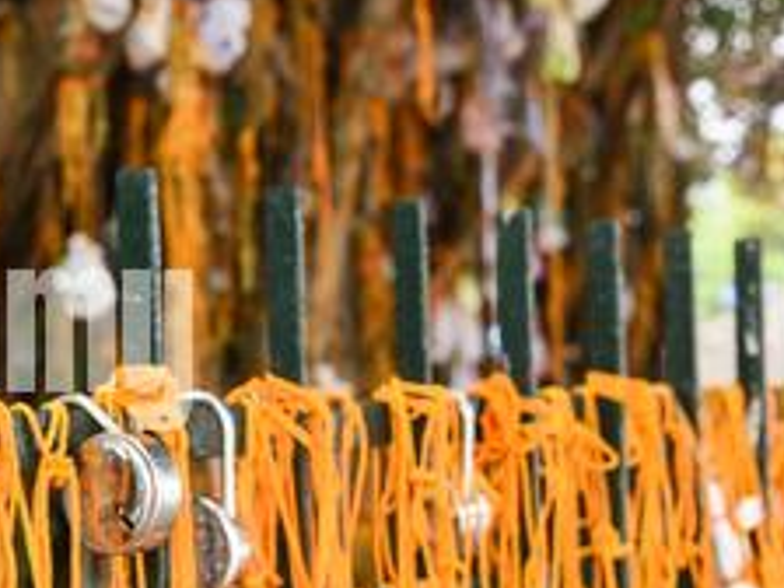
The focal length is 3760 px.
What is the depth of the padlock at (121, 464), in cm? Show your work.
Opposite edges: (86, 394), (110, 554)
Actual size: about 8.0 cm
Size in pixels = sqrt((110 - 86)^2 + (554 - 394)^2) = 162 px
Depth = focal length * actual size / size in pixels = 3760 * 8.0 / 162 = 185.7 cm
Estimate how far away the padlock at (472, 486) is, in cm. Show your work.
Opposite edges: (468, 395), (467, 542)
Actual size: about 8.2 cm
Size in pixels = sqrt((468 - 467)^2 + (542 - 395)^2) = 147 px
Depth = focal length * actual size / size in pixels = 3760 * 8.2 / 147 = 209.7 cm
